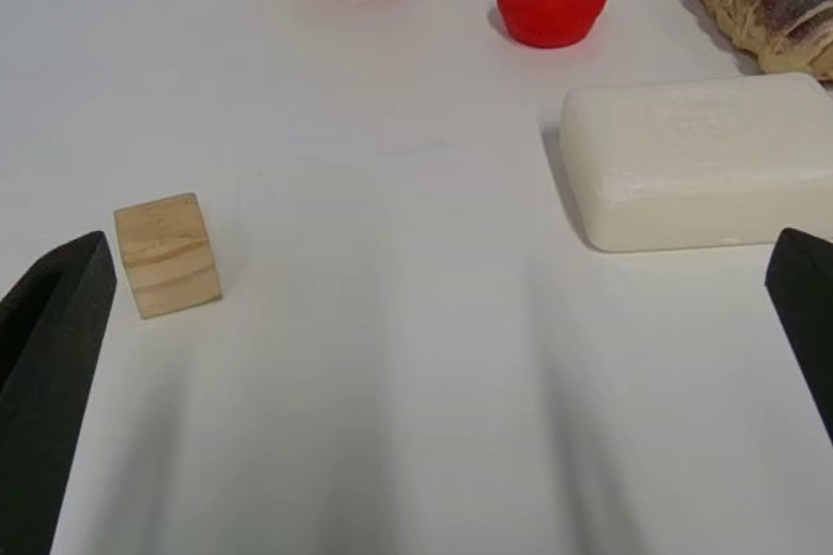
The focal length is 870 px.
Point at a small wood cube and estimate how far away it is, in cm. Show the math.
Position in the image: (166, 261)
Opposite edges: (152, 202), (181, 309)
Span in pixels = √((181 - 152)² + (309 - 202)²) = 111 px
Real span ≈ 3.2 cm
Depth = focal length · real span / span in pixels = 870 · 3.2 / 111 = 25.1 cm
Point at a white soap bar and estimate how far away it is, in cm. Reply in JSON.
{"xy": [713, 162], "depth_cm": 25.9}
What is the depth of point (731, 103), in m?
0.281
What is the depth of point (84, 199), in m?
0.308
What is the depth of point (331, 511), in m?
0.208
